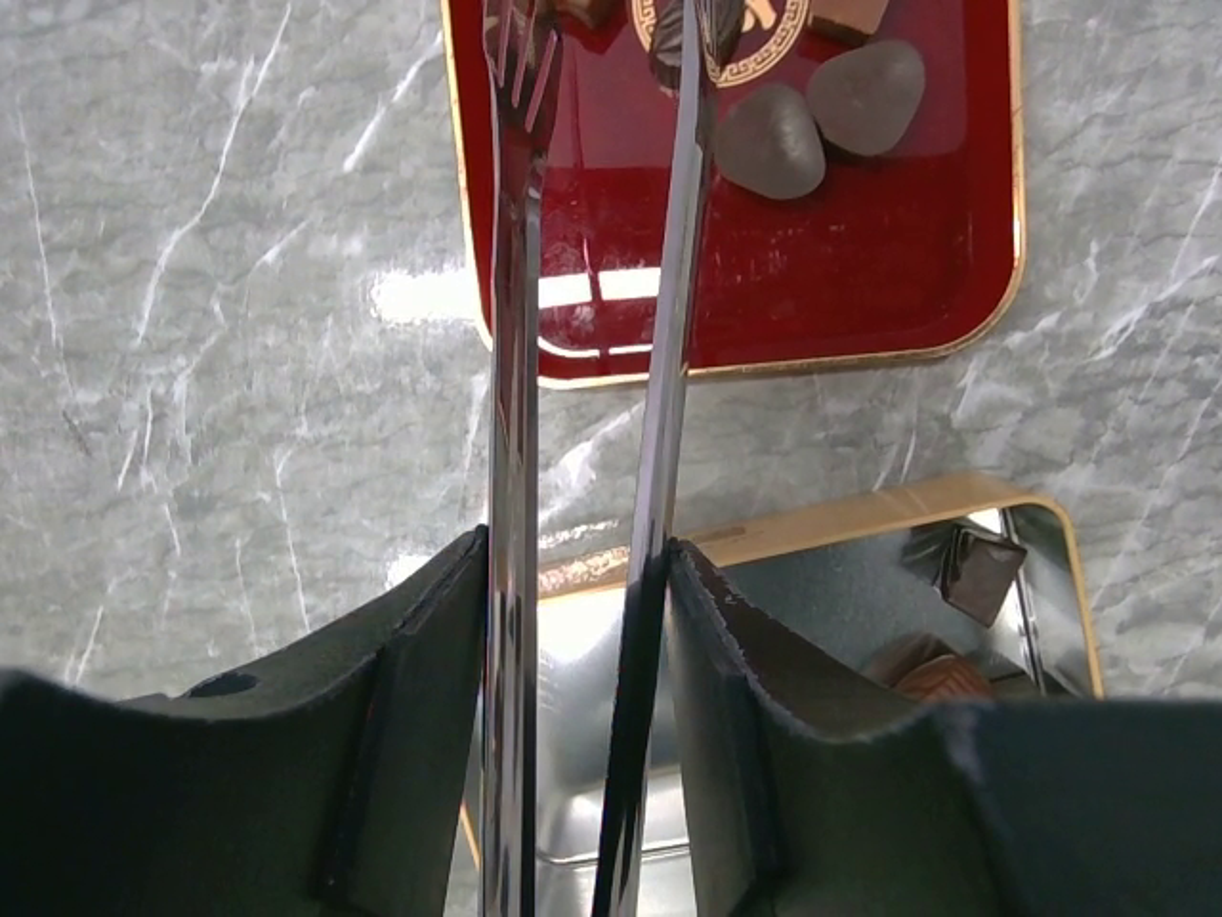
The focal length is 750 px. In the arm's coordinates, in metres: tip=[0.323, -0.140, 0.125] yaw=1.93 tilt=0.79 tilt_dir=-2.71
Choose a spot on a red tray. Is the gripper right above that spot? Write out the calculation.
Red tray: pixel (764, 287)
Where the gripper would land: (619, 485)
Offset right in the image: about 0.047 m
Offset up in the image: about 0.067 m
Image right, in the arm's axes = (cos(yaw), sin(yaw)) = (cos(1.93), sin(1.93)) = (-0.352, 0.936)
Image up, in the arm's axes = (-sin(yaw), cos(yaw)) = (-0.936, -0.352)
Move = offset right * image right + offset up * image up = 0.047 * (-0.352, 0.936) + 0.067 * (-0.936, -0.352) = (-0.079, 0.020) m
Target = tip + move = (0.323, -0.140) + (-0.079, 0.020) = (0.244, -0.120) m
Length of the move = sqrt((-0.079)^2 + 0.020^2) = 0.081 m
Lined up (within 0.02 m)? 0.081 >= 0.02, so no
